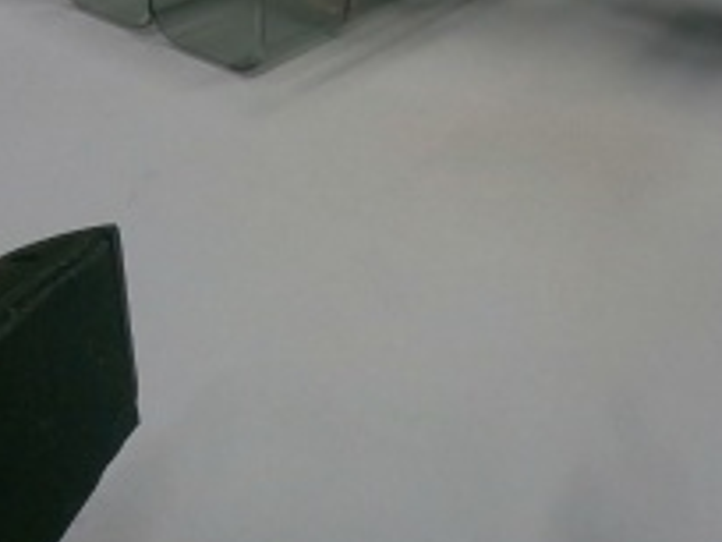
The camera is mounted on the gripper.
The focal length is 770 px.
Let me know the depth of the surface at [256, 19]. Use centimeters.
=> 30.2 cm
How far back from the lens is the surface at [260, 529]? Use centimeters.
=> 16.6 cm
Please report the distance between the lens and the surface at [362, 51]. Use centimeters.
=> 35.0 cm
